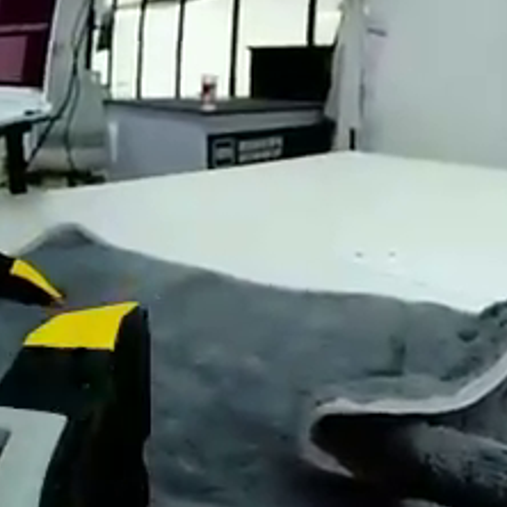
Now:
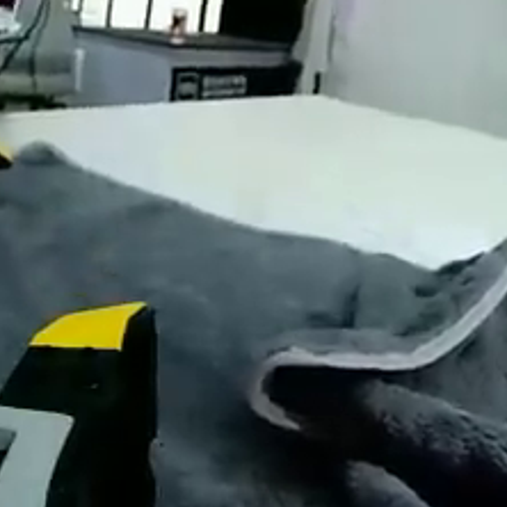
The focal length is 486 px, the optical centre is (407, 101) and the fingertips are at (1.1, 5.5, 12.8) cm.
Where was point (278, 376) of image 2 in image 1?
[325, 425]
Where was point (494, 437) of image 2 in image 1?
out of view
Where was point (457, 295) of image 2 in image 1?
[495, 337]
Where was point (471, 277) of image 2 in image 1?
out of view
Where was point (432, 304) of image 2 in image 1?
[473, 348]
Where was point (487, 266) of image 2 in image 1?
out of view
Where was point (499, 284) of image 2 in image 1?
out of view
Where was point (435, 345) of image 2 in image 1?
[476, 386]
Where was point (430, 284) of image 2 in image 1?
[473, 328]
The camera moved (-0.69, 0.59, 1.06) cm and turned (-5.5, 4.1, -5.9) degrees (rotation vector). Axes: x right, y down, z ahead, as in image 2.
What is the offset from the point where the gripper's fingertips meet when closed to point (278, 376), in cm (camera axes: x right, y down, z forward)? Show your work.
In image 1: (325, 425)
Lens distortion: too large to triangulate
Depth ≈ 15.6 cm
Right of the camera ≈ -4.8 cm
Down from the camera ≈ 10.3 cm
Offset = (right, down, depth) − fingertips = (-4.8, 10.3, 15.6) − (1.1, 5.5, 12.8) = (-5.9, 4.8, 2.8) cm
Between the fingers? no
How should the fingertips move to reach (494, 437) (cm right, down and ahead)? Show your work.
In image 1: out of view, so can't triangulate
Depth ≈ 13.3 cm
Right of the camera ≈ 2.9 cm
Down from the camera ≈ 11.3 cm
Offset = (right, down, depth) − fingertips = (2.9, 11.3, 13.3) − (1.1, 5.5, 12.8) = (1.8, 5.8, 0.5) cm
Between the fingers? no
